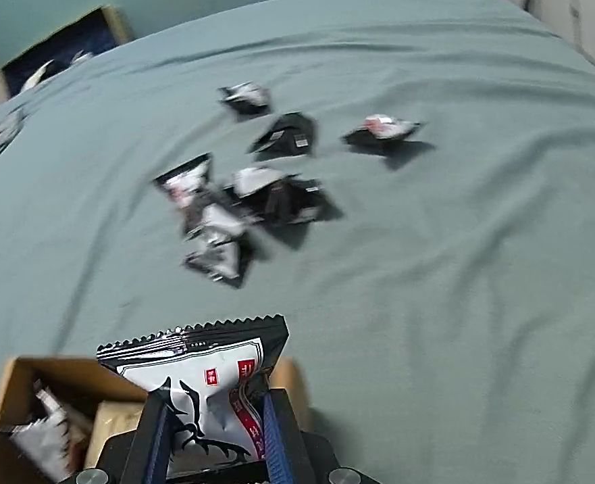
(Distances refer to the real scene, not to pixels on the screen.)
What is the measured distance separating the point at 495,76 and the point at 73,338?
52.3 cm

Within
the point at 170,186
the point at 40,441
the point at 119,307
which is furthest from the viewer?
the point at 170,186

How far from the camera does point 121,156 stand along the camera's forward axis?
471mm

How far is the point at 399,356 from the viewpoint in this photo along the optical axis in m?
0.241

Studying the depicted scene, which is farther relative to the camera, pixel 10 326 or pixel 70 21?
pixel 70 21

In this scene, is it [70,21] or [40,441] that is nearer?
[40,441]

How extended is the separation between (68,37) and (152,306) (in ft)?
5.722

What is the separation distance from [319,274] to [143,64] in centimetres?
61.6

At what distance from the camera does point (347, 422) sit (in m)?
0.221

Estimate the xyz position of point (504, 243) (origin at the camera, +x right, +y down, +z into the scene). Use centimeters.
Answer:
(15.3, -0.4, 27.9)

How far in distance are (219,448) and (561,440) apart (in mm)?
199

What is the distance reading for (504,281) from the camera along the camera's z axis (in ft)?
0.851

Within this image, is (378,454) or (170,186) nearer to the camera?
(378,454)

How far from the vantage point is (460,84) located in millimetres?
429

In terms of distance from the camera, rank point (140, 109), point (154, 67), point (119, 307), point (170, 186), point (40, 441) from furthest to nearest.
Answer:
point (154, 67), point (140, 109), point (170, 186), point (119, 307), point (40, 441)

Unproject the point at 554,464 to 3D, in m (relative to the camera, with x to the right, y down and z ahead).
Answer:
(0.151, 0.112, 0.175)

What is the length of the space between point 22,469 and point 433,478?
23.8cm

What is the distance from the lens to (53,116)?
0.666 metres

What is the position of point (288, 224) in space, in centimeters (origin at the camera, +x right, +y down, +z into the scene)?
(-0.7, -1.4, 33.1)

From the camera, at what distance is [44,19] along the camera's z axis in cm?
148.3

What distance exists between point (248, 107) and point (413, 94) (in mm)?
184

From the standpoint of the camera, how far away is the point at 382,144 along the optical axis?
358 millimetres

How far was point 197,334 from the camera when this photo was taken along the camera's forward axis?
0.115 m
